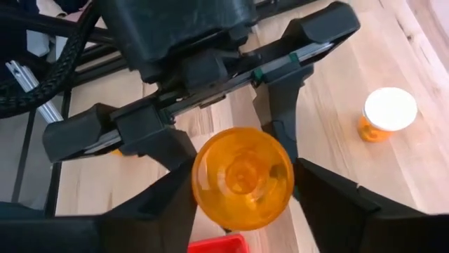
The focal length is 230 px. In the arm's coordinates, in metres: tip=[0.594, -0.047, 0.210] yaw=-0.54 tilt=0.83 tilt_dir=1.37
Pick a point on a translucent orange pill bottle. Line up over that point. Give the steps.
Translucent orange pill bottle: pixel (242, 171)
Going straight down, the gripper lands at: (249, 165)
Error right in the picture ≈ -0.003 m
Error up in the picture ≈ -0.003 m
Picture right, in the arm's axes = (cos(yaw), sin(yaw)) = (cos(-0.54), sin(-0.54)) = (0.858, -0.514)
Picture up, in the arm's axes = (-sin(yaw), cos(yaw)) = (0.514, 0.858)
Move = error right × picture right + error up × picture up = -0.003 × (0.858, -0.514) + (-0.003) × (0.514, 0.858) = (-0.004, -0.001) m
Target = tip + move = (0.594, -0.047) + (-0.004, -0.001) = (0.590, -0.048) m
Distance to move = √((-0.004)² + (-0.001)²) = 0.004 m
Lined up already (within 0.02 m)? 0.004 < 0.02, so yes
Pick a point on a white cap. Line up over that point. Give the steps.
White cap: pixel (390, 109)
Going straight down, the gripper lands at: (249, 165)
Error right in the picture ≈ 0.110 m
Error up in the picture ≈ 0.079 m
Picture right, in the arm's axes = (cos(yaw), sin(yaw)) = (cos(-0.54), sin(-0.54)) = (0.858, -0.514)
Picture up, in the arm's axes = (-sin(yaw), cos(yaw)) = (0.514, 0.858)
Move = error right × picture right + error up × picture up = 0.110 × (0.858, -0.514) + 0.079 × (0.514, 0.858) = (0.135, 0.011) m
Target = tip + move = (0.594, -0.047) + (0.135, 0.011) = (0.729, -0.036) m
Distance to move = √(0.135² + 0.011²) = 0.135 m
Lined up already (within 0.02 m)? 0.135 ≥ 0.02, so no
